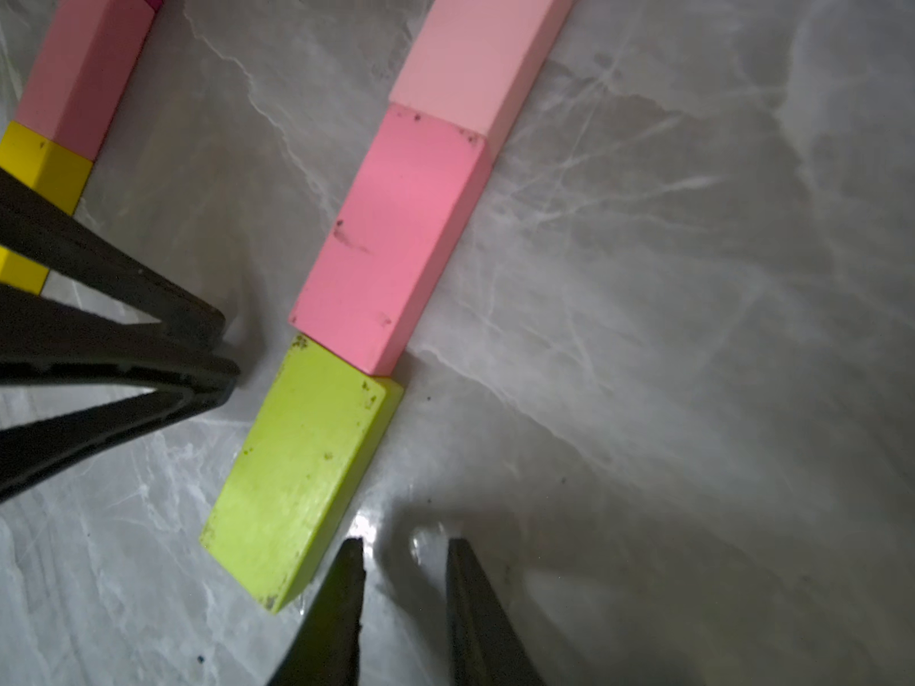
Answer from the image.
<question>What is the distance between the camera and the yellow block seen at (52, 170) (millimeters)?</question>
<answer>Approximately 143 millimeters.</answer>
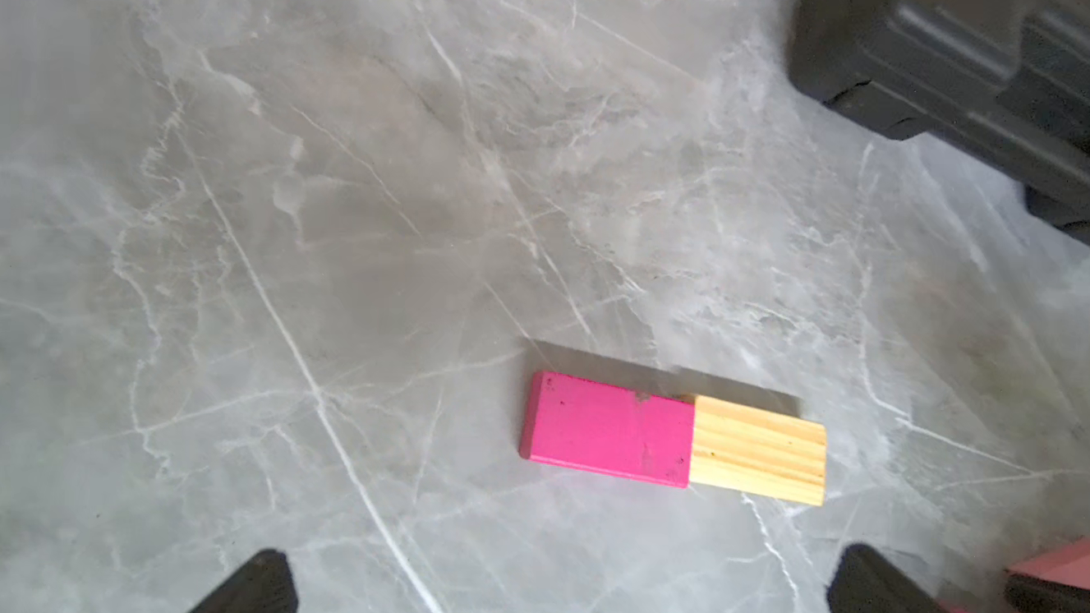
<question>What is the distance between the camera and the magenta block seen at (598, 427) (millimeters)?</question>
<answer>Approximately 192 millimeters.</answer>
